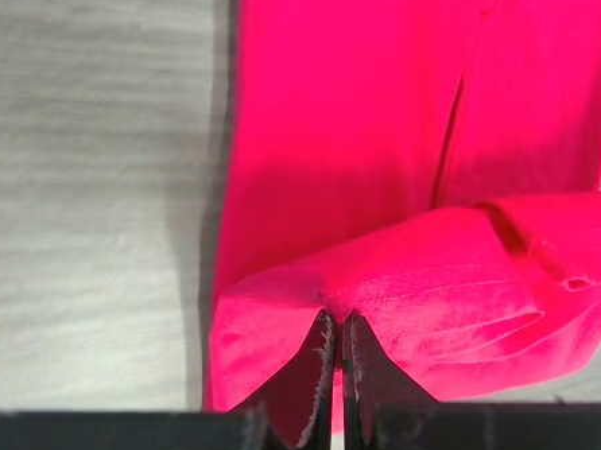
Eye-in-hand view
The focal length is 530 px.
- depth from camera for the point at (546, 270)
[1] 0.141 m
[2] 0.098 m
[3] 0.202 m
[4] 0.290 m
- [3]
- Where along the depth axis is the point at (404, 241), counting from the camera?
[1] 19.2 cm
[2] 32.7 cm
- [1]
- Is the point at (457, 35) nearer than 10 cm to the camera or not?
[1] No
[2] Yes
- [1]
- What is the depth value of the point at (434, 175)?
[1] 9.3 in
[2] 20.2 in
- [1]
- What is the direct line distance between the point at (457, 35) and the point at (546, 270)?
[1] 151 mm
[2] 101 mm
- [2]
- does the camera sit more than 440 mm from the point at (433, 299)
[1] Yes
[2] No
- [2]
